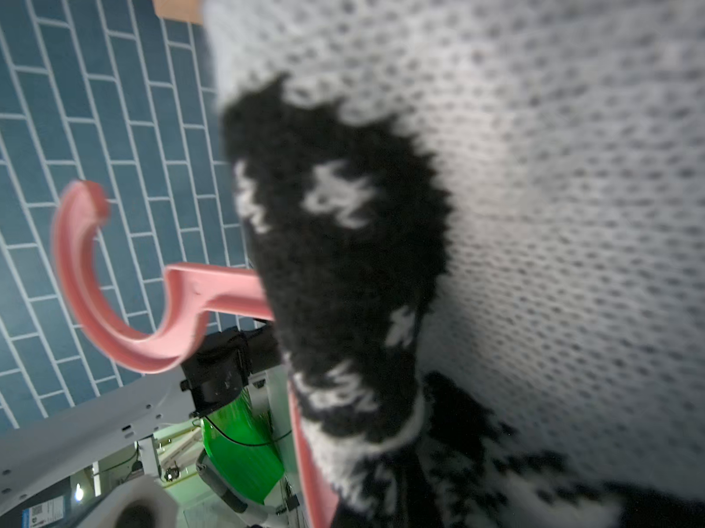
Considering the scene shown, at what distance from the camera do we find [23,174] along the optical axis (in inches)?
20.44

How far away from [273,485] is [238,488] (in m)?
0.09

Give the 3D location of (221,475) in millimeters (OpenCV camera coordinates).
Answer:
(-287, 439, 673)

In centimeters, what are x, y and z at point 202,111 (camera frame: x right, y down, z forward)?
(-28.4, -27.2, 60.0)

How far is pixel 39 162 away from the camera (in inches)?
20.60

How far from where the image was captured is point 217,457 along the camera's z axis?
2.248 ft

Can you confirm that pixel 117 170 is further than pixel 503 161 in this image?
Yes

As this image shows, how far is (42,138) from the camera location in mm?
517

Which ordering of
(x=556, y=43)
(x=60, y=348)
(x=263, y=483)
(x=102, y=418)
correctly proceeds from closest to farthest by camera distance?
(x=556, y=43) < (x=102, y=418) < (x=60, y=348) < (x=263, y=483)

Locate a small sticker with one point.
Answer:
[43, 509]

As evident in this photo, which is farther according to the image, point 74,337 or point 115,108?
point 74,337

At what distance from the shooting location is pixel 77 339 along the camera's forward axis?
2.000ft

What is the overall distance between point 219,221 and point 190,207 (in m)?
0.06

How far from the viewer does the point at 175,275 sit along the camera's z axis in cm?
11.5

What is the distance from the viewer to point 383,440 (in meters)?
0.06

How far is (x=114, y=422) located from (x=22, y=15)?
0.56 m

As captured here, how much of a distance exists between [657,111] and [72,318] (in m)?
0.80

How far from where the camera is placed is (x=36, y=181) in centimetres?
52.7
